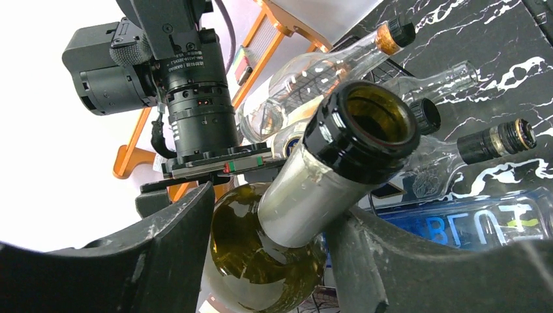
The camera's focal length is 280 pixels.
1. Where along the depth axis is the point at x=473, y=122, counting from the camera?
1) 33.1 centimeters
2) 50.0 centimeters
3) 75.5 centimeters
1
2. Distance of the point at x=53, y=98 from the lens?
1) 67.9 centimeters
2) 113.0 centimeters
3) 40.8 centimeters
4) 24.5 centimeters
1
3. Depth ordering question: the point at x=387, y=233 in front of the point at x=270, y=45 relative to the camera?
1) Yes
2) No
1
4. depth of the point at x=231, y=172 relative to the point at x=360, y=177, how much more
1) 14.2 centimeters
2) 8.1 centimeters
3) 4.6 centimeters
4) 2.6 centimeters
1
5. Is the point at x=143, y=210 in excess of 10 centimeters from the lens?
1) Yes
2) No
1
